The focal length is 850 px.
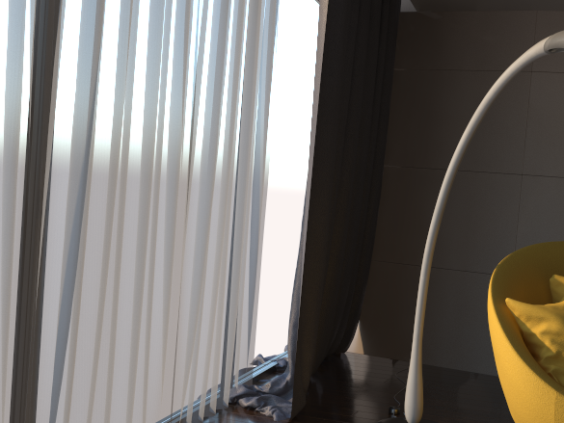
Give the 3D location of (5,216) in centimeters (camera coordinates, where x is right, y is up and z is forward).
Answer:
(-75, -2, 247)

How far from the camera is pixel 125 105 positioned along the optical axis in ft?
10.4

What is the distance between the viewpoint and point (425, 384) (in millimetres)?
5238

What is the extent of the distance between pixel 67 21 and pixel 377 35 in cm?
285

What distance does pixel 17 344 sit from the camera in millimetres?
2634

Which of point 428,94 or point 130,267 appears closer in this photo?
point 130,267

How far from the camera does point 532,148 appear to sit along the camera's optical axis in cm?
557

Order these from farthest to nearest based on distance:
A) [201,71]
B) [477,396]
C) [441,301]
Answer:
1. [441,301]
2. [477,396]
3. [201,71]

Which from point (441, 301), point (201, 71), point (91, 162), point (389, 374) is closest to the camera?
point (91, 162)

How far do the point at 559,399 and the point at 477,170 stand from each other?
2.74 m

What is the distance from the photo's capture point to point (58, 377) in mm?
2796

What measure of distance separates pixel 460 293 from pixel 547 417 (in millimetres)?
2546

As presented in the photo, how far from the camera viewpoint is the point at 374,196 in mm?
5808

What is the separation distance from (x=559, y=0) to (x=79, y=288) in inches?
147

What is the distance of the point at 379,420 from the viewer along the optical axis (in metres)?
4.30

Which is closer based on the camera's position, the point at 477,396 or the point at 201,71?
the point at 201,71

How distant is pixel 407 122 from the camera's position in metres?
6.05

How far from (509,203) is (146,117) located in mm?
3130

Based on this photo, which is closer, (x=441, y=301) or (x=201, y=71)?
(x=201, y=71)

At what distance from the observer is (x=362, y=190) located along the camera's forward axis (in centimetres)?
538

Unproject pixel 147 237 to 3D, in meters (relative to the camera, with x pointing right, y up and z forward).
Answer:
(-0.50, -0.10, 3.30)

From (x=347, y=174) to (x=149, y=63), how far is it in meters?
1.99

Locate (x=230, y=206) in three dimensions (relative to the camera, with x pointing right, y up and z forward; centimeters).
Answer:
(-24, 2, 423)
